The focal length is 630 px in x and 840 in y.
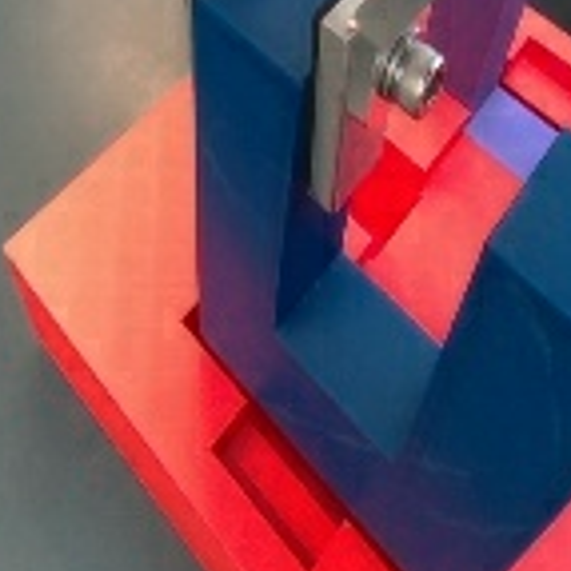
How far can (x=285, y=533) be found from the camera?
198 millimetres

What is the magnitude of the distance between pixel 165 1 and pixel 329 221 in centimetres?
23.1

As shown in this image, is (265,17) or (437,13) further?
(437,13)

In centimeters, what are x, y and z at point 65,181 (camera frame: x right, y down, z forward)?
(-10.7, -3.8, 29.7)

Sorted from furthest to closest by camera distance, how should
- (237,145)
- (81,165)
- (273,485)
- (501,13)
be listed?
(81,165), (501,13), (273,485), (237,145)

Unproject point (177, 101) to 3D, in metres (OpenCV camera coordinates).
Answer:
(-0.044, -0.057, 0.252)

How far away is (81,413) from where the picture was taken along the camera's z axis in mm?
252

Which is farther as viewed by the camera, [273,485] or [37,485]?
[37,485]

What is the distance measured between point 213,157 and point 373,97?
47 mm

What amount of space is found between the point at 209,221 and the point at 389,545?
85 millimetres

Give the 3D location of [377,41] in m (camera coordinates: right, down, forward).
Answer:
(0.017, -0.033, 0.112)

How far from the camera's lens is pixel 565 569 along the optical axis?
19.1cm

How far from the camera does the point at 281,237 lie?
15.0 centimetres

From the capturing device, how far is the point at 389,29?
11.3 centimetres

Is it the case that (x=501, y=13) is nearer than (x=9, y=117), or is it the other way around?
(x=501, y=13)

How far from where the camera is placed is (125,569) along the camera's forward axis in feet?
0.76

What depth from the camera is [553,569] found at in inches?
7.49

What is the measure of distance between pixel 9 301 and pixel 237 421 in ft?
0.41

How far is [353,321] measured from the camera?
0.587 ft

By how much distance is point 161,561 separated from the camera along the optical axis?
0.763ft

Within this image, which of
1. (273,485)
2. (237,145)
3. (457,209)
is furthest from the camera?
(457,209)

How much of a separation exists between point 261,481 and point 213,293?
50mm

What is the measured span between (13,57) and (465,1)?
235 millimetres
